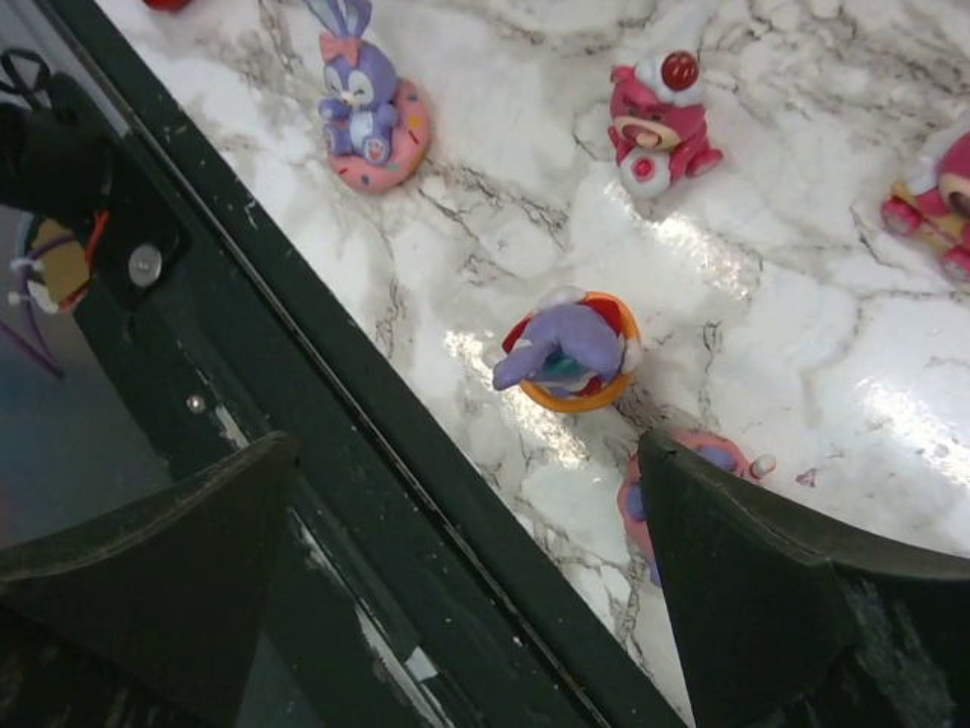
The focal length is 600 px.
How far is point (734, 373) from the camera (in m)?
0.252
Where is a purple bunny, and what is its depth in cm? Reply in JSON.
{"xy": [358, 112], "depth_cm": 30.3}
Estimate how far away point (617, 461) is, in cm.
26.9
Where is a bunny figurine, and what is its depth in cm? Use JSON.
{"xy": [573, 352], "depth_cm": 19.7}
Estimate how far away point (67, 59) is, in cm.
44.6
